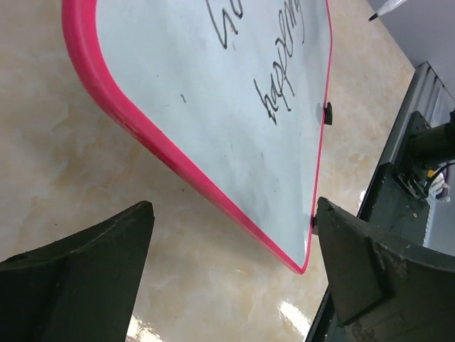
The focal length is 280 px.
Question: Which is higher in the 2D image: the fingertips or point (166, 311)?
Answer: The fingertips.

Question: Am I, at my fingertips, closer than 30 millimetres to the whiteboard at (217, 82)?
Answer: No.

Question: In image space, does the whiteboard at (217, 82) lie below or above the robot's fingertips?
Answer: Above.

